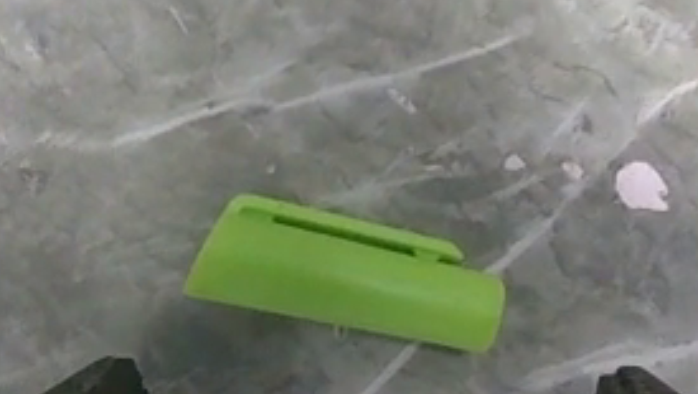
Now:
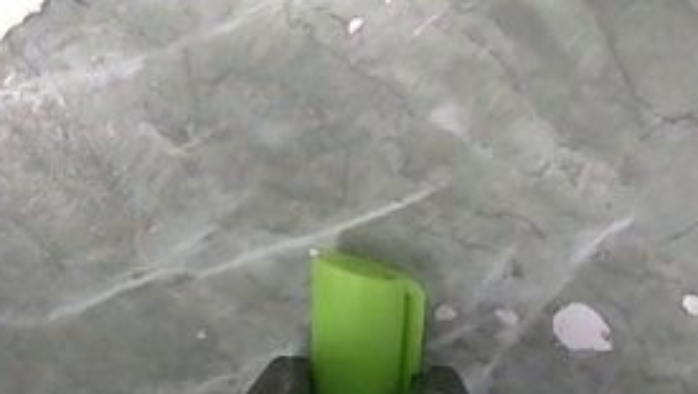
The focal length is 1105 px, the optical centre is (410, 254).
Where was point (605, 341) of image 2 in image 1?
[662, 201]
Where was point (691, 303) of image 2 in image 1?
out of view
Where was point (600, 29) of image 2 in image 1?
out of view
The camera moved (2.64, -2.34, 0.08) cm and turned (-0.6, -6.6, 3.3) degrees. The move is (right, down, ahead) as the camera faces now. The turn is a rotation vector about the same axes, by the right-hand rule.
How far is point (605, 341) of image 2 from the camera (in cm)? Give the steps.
Match in image 1: (662, 201)
Lens distortion: small
Without the rotation = (662, 201) rotated by (0.6, 6.6, -3.3) degrees = (796, 169)
Parallax in x = 796 - 605 = 191 px
Pixels from centre = 796 - 410 = 386 px
Depth = (focal length * move right - pixels from centre * move ahead) / parallax = (1105 * 2.64 - 386 * 0.08) / 191 = (2917.2 - 30.88) / 191 = 2886.32 / 191 = 15.1 cm
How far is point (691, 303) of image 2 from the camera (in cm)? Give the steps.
Match in image 1: out of view, so can't triangulate
Estimated depth: about 14.8 cm
